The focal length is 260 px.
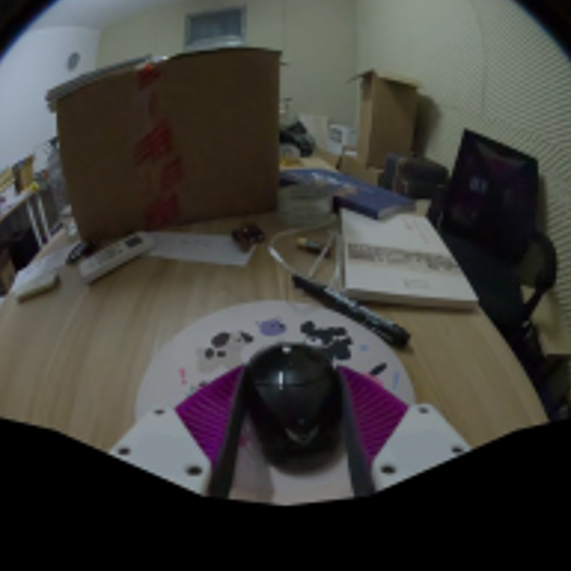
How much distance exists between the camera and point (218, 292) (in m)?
0.30

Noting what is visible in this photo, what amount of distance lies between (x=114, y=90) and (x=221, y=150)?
23.5 centimetres

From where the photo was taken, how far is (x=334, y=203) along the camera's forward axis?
478mm

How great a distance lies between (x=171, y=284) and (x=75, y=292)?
0.17 meters

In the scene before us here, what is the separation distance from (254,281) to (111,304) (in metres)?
0.19

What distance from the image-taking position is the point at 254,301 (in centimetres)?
28.9

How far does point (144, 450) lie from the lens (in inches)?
2.91

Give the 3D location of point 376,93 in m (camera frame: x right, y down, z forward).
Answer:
(0.694, -1.440, 1.479)

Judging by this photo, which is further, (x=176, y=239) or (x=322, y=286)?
(x=176, y=239)

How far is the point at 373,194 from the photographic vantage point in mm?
504

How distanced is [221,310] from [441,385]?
234 mm

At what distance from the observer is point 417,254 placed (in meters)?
0.34

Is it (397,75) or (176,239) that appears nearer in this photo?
(176,239)

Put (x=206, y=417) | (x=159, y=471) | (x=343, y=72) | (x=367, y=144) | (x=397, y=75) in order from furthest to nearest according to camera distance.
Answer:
(x=343, y=72) → (x=367, y=144) → (x=397, y=75) → (x=206, y=417) → (x=159, y=471)

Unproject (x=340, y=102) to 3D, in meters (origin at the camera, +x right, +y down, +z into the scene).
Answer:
(0.793, -2.599, 2.985)

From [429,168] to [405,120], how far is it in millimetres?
559

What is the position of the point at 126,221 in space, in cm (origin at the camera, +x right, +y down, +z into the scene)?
(-29.9, -11.6, 41.2)

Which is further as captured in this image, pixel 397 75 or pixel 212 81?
pixel 397 75

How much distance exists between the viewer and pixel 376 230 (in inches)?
15.58

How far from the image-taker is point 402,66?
5.215 feet

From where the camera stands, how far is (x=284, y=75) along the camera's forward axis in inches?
106.55

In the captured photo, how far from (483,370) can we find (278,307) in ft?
0.77

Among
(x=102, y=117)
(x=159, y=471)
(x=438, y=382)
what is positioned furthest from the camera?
(x=102, y=117)
